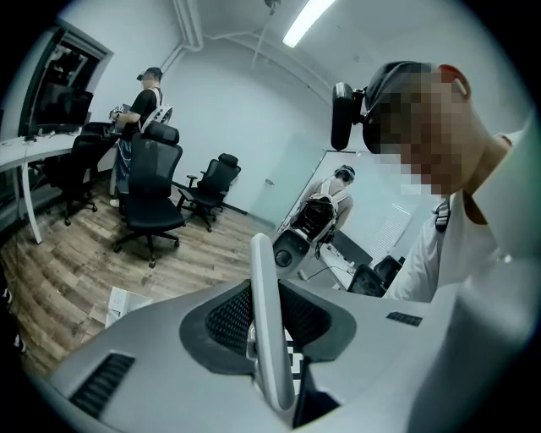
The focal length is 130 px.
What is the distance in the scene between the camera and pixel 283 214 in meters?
3.25

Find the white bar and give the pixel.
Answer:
[266, 321]

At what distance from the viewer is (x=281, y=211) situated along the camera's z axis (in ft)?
10.52

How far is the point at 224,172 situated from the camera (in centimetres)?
211.0

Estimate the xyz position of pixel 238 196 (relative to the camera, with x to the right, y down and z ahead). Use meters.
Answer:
(-0.658, -0.440, 2.848)

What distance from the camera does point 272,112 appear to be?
2239 mm

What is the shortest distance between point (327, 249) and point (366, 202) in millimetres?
892

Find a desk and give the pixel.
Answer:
[26, 156]

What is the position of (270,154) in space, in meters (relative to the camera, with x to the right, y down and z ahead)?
(0.051, -1.339, 2.612)

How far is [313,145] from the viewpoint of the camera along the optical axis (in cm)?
270.0

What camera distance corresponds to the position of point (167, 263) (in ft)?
3.37

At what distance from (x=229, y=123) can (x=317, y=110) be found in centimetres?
204.0

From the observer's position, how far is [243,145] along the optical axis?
2410 millimetres

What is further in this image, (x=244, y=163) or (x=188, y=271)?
(x=244, y=163)

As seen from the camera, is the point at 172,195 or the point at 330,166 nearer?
the point at 172,195

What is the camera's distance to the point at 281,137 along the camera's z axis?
2.51m

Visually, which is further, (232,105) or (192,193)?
(232,105)

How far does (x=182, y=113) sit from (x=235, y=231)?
254.9cm

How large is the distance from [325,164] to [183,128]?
3057 mm
